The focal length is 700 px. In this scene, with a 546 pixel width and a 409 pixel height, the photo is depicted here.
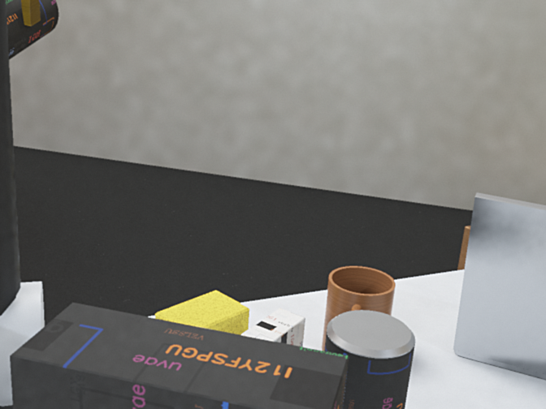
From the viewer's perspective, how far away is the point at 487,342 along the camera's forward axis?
0.734 meters

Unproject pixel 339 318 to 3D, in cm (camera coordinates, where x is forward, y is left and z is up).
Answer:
(59.5, -5.6, -9.7)

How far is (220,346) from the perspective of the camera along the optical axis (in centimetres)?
36.4

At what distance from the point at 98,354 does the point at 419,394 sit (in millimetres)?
426

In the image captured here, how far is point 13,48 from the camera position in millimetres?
800

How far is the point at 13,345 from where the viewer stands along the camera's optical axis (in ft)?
1.495

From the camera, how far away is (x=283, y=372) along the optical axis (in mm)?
344

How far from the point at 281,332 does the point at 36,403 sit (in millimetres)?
325

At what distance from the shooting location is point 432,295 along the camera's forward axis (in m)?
0.900

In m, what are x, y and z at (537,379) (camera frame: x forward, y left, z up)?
(0.729, -0.277, -0.183)

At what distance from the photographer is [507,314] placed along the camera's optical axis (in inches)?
27.80

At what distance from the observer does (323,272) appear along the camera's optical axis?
2.659 meters

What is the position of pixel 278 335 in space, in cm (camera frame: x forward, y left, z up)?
(64.2, -0.5, -12.0)

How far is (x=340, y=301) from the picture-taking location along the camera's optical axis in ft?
2.336
